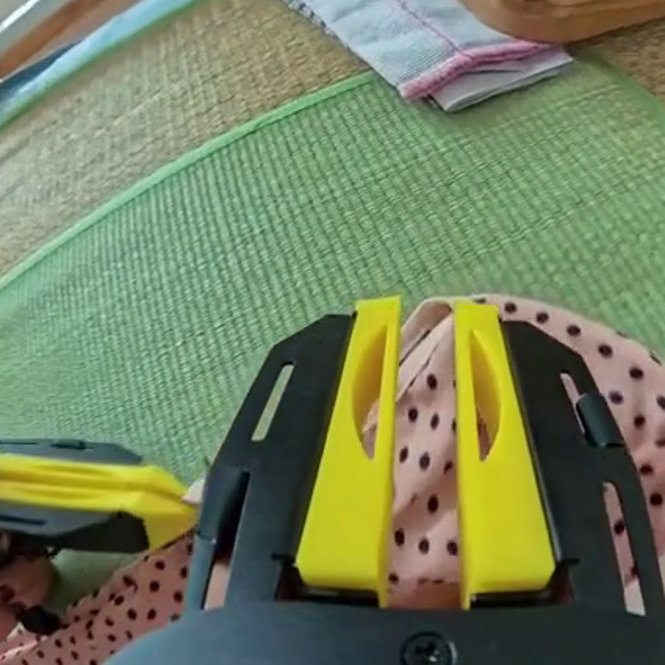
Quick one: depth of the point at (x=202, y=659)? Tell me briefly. 0.048 m, roughly.
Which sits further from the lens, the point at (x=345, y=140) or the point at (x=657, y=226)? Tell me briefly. Farther: the point at (x=345, y=140)
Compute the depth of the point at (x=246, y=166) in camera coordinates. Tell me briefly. About 0.333 m from the camera.
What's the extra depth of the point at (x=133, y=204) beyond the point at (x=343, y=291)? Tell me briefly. Roughly 0.091 m.
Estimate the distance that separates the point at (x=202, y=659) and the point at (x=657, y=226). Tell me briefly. It comes to 0.295 m.
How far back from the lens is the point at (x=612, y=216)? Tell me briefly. That's 0.227 m.
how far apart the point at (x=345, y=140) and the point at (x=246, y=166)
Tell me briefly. Just about 0.081 m.
